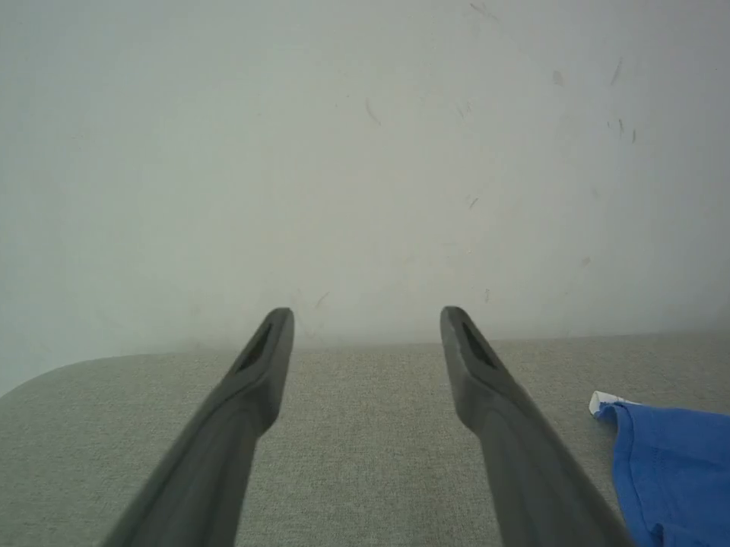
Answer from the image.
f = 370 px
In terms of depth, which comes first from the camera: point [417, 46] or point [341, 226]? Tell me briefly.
Point [417, 46].
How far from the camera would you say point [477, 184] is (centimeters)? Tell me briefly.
Maybe 44.3 centimetres.
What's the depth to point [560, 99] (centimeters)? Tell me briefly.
I'd say 39.2 centimetres.
